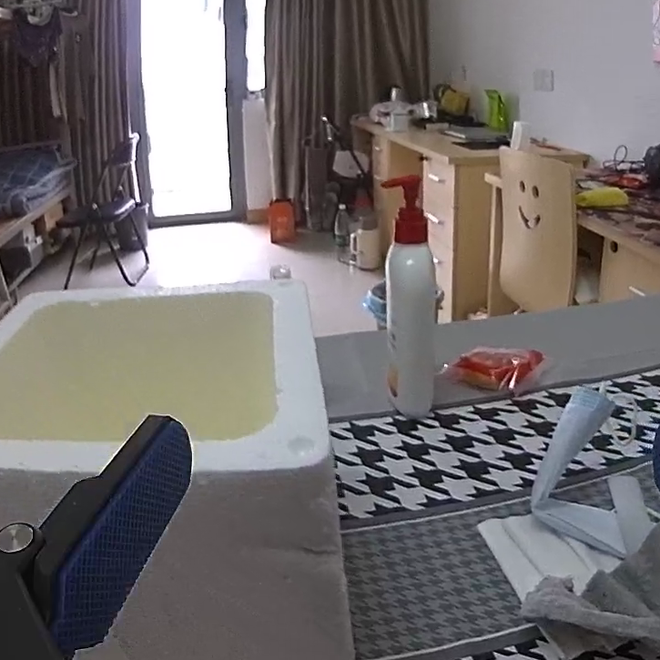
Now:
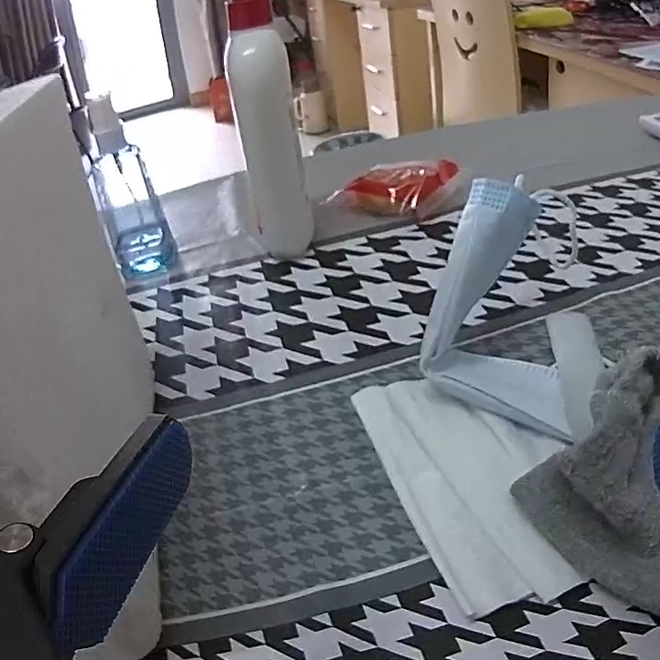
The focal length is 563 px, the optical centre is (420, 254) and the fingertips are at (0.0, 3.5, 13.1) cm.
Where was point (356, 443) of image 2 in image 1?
[481, 554]
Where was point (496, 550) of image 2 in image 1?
[578, 619]
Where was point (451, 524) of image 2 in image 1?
[549, 605]
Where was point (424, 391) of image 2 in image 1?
[530, 523]
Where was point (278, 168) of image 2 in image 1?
[418, 350]
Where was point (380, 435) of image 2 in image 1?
[499, 550]
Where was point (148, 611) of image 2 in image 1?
[348, 656]
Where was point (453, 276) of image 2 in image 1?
[557, 452]
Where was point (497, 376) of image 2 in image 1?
[577, 515]
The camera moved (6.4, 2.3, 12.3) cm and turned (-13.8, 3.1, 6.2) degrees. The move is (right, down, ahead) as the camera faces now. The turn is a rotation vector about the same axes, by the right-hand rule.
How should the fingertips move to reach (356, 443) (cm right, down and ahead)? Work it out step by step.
In image 1: (481, 554)
Lens distortion: too large to triangulate
Estimated depth ≈ 23.1 cm
Right of the camera ≈ -2.8 cm
Down from the camera ≈ 8.1 cm
From the fingertips = (right, down, depth) − fingertips = (-2.8, 8.1, 23.1) − (0.0, 3.5, 13.1) = (-2.8, 4.6, 10.0) cm
Between the fingers? no
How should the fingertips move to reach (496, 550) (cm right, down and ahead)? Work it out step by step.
In image 1: (578, 619)
Lens distortion: too large to triangulate
Estimated depth ≈ 17.5 cm
Right of the camera ≈ 2.6 cm
Down from the camera ≈ 10.3 cm
From the fingertips = (right, down, depth) − fingertips = (2.6, 10.3, 17.5) − (0.0, 3.5, 13.1) = (2.6, 6.8, 4.4) cm
Between the fingers? no
